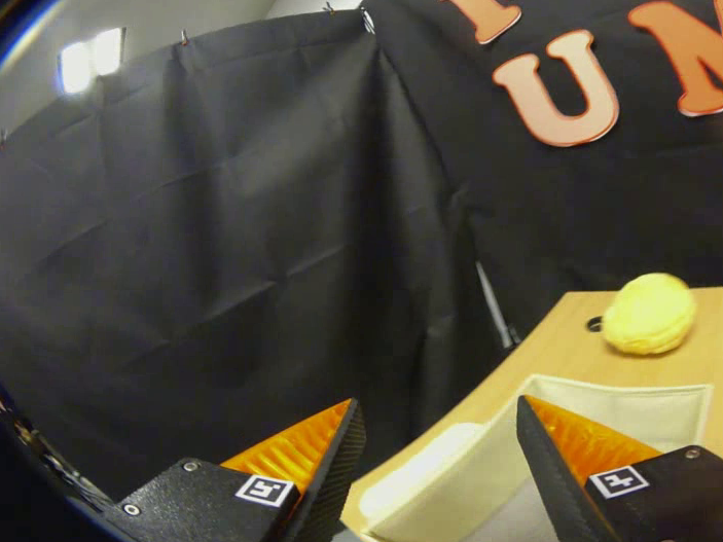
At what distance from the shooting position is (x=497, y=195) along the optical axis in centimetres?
91.9

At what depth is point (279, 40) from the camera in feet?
2.92

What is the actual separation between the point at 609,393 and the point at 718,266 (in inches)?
22.97

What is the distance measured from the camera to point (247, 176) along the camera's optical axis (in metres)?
0.85

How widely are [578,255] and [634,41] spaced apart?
2.154 ft

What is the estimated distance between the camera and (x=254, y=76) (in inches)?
34.09

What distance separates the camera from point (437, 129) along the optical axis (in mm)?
986

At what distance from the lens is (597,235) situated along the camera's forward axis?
68.7cm

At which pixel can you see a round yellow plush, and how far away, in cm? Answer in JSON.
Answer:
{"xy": [650, 315], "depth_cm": 35.0}

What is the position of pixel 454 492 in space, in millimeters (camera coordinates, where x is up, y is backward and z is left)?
(-223, -226, -66)

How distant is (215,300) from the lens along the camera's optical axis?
0.79 m

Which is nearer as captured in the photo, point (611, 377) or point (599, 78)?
point (611, 377)

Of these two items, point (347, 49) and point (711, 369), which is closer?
point (711, 369)

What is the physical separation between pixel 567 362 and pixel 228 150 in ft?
3.25

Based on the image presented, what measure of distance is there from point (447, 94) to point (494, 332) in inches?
35.55

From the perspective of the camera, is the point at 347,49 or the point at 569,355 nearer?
the point at 569,355

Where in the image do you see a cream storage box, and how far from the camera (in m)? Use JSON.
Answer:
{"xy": [478, 495], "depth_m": 0.237}

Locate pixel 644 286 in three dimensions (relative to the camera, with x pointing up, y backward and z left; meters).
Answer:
(-0.033, -0.396, -0.440)

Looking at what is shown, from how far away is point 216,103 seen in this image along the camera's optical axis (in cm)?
82.3
